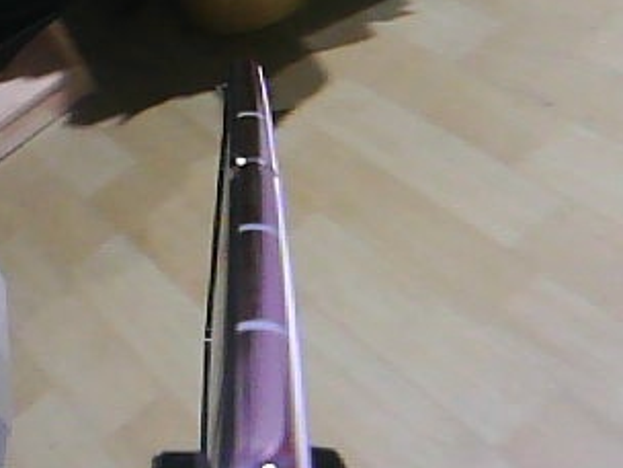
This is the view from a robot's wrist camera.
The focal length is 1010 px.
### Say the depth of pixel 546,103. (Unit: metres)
Pixel 546,103 sits about 1.667 metres away.

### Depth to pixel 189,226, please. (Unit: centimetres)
Somewhere near 169.2 centimetres.

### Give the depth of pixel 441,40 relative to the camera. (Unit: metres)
Somewhere near 1.832 metres.

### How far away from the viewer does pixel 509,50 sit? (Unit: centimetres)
Pixel 509,50 sits about 177.0 centimetres away.

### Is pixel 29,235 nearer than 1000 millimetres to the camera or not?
No

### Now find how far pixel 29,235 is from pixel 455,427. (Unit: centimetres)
I'd say 86.1 centimetres.

